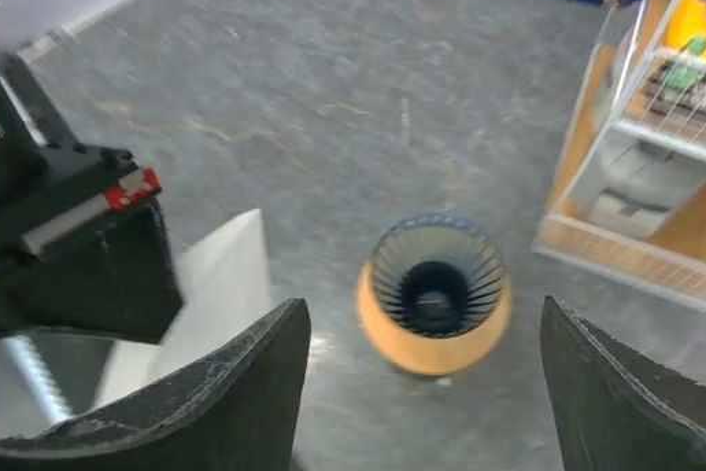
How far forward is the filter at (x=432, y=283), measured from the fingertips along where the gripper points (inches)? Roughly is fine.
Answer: Roughly 8 in ahead of the tips.
